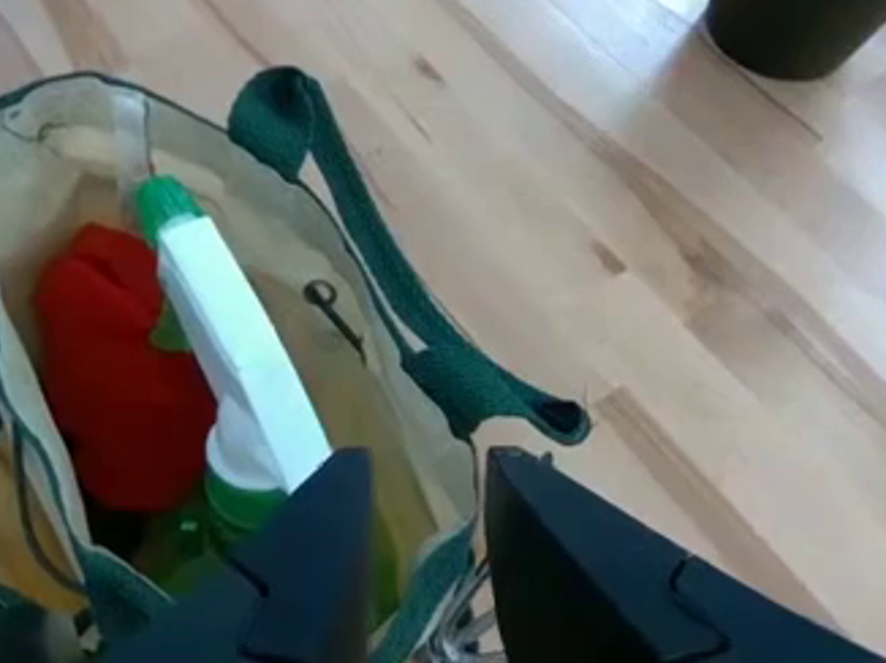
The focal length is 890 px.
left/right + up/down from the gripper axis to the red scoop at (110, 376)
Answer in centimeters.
9.2 cm left, 5.6 cm down

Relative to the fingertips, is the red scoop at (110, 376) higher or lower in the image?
higher

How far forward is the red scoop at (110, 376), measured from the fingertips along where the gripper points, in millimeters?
167 mm

